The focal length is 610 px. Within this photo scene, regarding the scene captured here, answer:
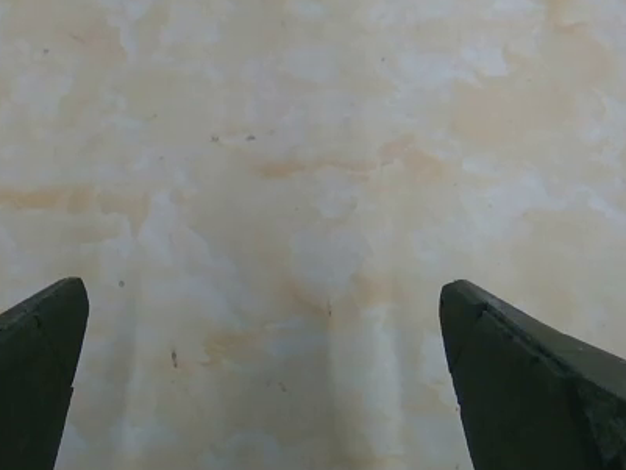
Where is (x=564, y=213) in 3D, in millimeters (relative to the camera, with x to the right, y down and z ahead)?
(93, -8, 234)

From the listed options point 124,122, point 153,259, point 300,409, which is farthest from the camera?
point 124,122

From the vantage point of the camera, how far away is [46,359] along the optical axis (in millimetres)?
121

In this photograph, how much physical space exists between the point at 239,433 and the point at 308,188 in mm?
93

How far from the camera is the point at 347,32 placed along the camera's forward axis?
10.55 inches

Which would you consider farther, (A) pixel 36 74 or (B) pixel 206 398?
(A) pixel 36 74

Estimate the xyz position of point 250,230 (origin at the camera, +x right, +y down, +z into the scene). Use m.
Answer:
(-0.024, -0.002, 0.228)

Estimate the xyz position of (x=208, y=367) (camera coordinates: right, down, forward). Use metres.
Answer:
(-0.036, 0.045, 0.207)

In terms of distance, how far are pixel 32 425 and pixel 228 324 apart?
10.2cm

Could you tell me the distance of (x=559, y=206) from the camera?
0.772ft

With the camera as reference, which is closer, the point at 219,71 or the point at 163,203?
the point at 163,203

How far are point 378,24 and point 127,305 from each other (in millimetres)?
162

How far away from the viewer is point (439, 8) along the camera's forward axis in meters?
0.27

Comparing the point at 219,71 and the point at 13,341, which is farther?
the point at 219,71

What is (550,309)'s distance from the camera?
0.717ft

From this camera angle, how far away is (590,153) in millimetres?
245

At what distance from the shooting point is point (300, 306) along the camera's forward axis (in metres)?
0.22

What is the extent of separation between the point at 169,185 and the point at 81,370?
0.08m

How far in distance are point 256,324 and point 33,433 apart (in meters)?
0.10

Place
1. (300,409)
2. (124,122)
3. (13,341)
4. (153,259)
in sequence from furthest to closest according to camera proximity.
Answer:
(124,122)
(153,259)
(300,409)
(13,341)

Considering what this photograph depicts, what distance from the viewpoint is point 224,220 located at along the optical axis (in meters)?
0.23

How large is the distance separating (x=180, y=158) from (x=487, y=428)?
161 mm

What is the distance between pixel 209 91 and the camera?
254mm
